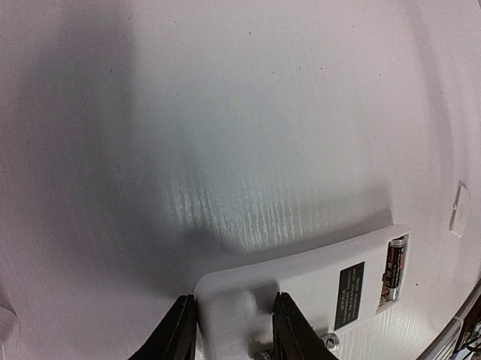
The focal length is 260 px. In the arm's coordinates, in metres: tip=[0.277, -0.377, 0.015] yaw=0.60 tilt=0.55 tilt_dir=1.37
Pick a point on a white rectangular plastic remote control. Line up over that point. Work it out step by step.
White rectangular plastic remote control: pixel (316, 281)
Spot straight below the gripper: (232, 307)
Gap right in the picture ~ 0.036 m
Gap up in the picture ~ 0.006 m
Picture right, in the arm's axes = (cos(yaw), sin(yaw)) = (cos(0.60), sin(0.60)) = (0.825, 0.565)
Picture up, in the arm's axes = (-sin(yaw), cos(yaw)) = (-0.565, 0.825)
Move = gap right * picture right + gap up * picture up = 0.036 * (0.825, 0.565) + 0.006 * (-0.565, 0.825) = (0.026, 0.025) m
Goal = tip + move = (0.277, -0.377) + (0.026, 0.025) = (0.303, -0.352) m
Length of the move = sqrt(0.026**2 + 0.025**2) = 0.036 m
Lined up to begin with (within 0.02 m)? 0.036 >= 0.02, so no
